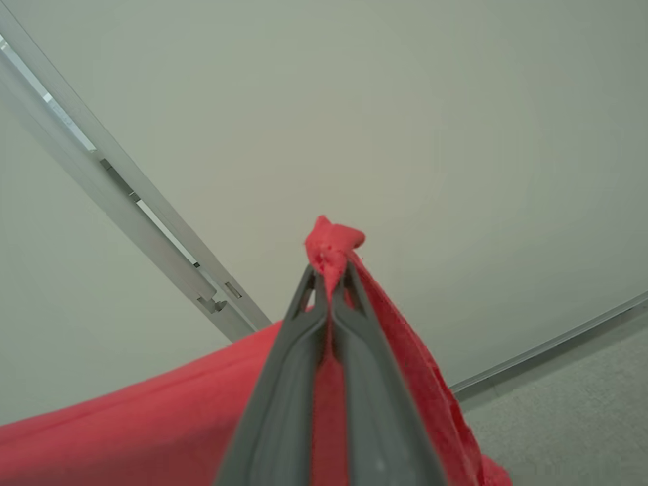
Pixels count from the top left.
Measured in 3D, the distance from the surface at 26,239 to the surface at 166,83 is 13.1 inches.
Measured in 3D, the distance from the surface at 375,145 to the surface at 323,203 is 4.4 inches.
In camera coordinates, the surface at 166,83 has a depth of 16.8 inches.
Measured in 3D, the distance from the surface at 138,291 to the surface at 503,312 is 24.7 inches.
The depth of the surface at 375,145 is 18.6 inches.
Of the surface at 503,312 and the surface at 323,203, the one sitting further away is the surface at 503,312.
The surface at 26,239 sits 19.5 inches from the camera.
